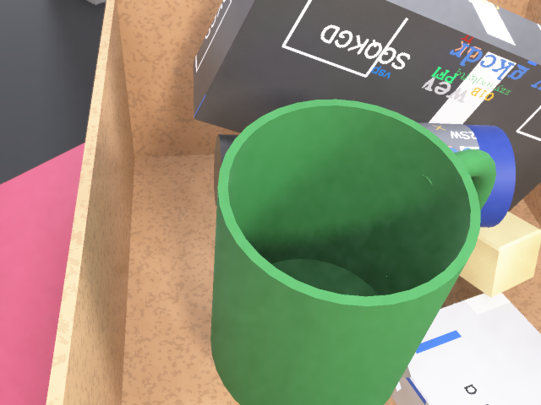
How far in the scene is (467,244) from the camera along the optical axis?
198 mm

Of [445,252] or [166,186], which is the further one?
[166,186]

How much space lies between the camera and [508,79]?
312 mm

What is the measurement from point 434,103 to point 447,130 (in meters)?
0.03

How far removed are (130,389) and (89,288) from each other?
10.4cm

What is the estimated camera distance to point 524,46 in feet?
1.03

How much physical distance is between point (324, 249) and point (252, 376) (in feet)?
0.25

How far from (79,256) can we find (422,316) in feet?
0.37

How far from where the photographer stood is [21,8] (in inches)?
91.83

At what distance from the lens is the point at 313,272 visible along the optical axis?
0.30 metres

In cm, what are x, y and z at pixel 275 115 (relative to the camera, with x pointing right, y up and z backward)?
(0.2, 2.8, -22.3)

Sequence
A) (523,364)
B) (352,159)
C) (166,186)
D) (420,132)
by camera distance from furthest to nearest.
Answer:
(166,186)
(523,364)
(352,159)
(420,132)

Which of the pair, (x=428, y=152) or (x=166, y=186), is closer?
(x=428, y=152)

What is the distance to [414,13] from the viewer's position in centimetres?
28.1

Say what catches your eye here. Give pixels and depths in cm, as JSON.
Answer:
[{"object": "mug", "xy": [341, 234], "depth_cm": 28.3}]

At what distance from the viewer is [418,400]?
0.30 meters

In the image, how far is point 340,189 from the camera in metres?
0.26

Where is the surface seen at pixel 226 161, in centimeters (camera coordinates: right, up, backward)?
(-1.3, 1.2, -20.9)
